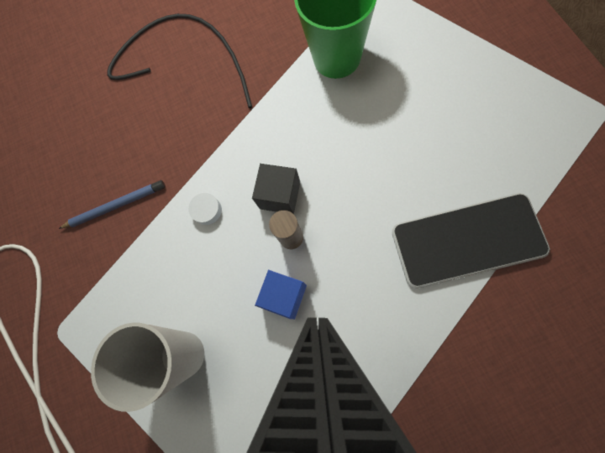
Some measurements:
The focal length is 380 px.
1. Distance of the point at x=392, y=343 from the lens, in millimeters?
370 mm
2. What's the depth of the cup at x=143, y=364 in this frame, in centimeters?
35 cm
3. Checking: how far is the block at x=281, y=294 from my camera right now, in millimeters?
356 mm
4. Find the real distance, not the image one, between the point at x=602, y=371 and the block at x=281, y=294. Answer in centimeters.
30 cm
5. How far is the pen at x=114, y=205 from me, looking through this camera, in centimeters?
43 cm
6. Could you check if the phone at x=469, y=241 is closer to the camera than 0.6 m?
Yes
